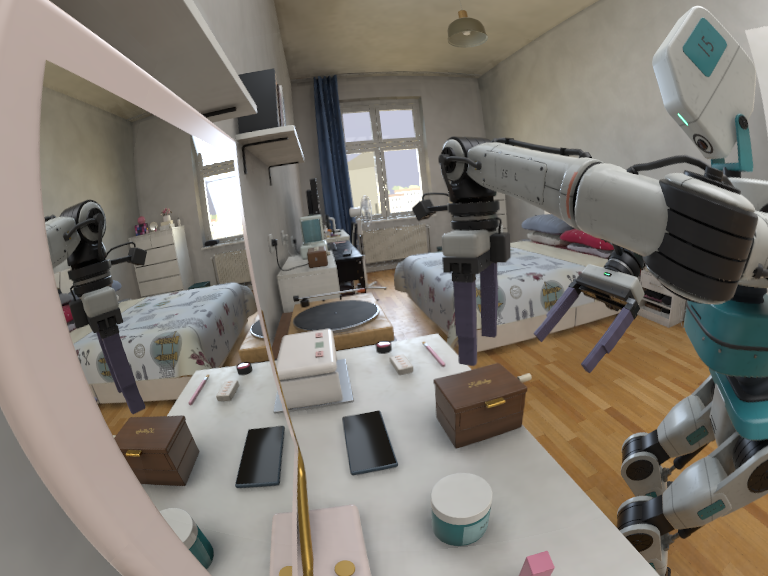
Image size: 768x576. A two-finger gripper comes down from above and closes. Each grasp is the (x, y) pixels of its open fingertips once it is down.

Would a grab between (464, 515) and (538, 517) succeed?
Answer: No

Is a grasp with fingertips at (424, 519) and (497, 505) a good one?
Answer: Yes

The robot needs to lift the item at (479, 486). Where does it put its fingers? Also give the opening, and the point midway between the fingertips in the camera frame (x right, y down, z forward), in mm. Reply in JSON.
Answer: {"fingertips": [[422, 509], [499, 509]], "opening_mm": 89, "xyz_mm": [88, 253, 317]}

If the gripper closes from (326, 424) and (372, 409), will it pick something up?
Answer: No

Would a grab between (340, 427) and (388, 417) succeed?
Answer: No

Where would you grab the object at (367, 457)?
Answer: [[340, 446], [395, 435]]

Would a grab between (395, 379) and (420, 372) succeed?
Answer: No

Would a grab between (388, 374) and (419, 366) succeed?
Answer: Yes

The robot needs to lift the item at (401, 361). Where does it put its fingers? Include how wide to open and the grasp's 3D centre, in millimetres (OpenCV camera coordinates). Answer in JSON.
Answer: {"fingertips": [[383, 370], [420, 364]], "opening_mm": 84, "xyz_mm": [40, 178, 730]}

